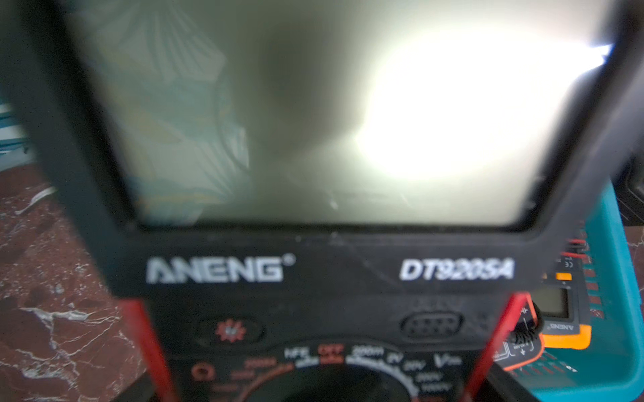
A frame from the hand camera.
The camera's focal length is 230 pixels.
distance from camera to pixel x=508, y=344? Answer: 0.15 meters
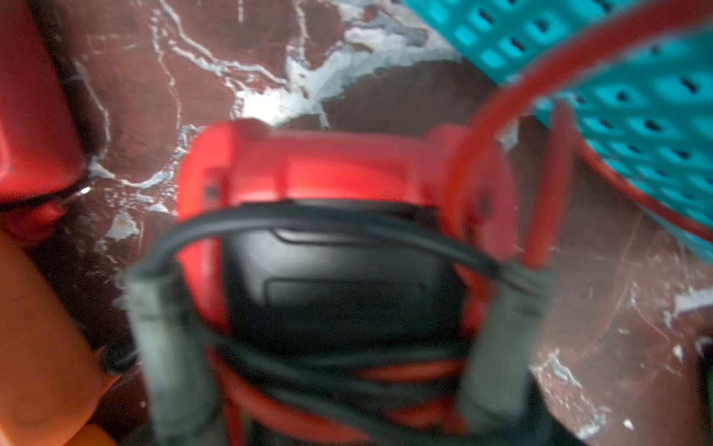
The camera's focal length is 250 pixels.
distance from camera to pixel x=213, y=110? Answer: 0.10 meters
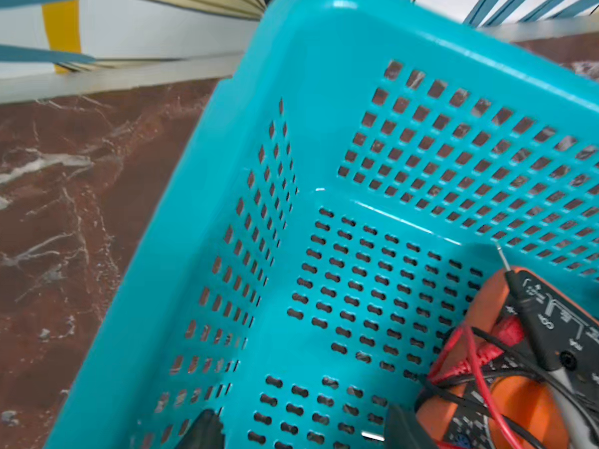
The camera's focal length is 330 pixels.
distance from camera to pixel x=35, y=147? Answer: 0.21 meters
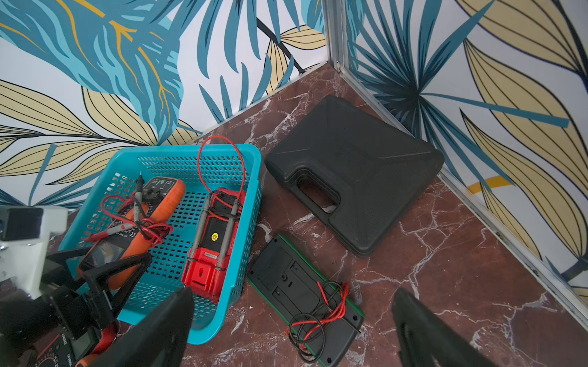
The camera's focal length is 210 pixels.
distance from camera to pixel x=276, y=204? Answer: 0.41 meters
